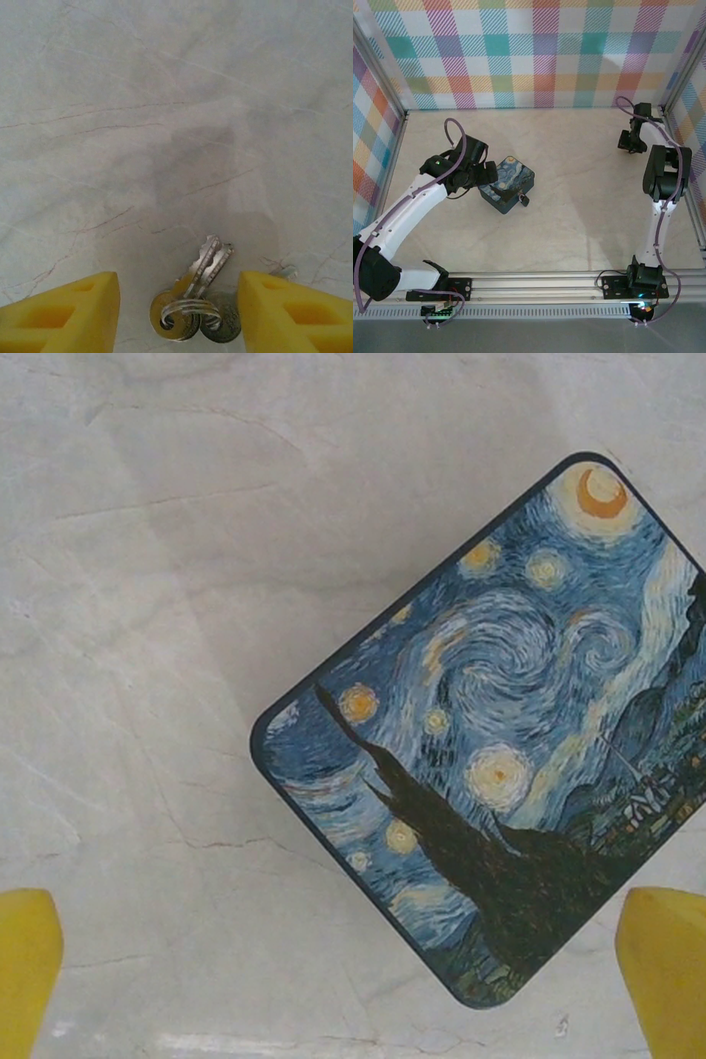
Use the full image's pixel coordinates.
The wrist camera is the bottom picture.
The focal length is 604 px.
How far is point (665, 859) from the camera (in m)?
0.29
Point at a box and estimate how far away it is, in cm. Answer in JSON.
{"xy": [527, 738], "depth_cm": 21.0}
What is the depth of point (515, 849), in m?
0.21
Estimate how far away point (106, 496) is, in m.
0.28
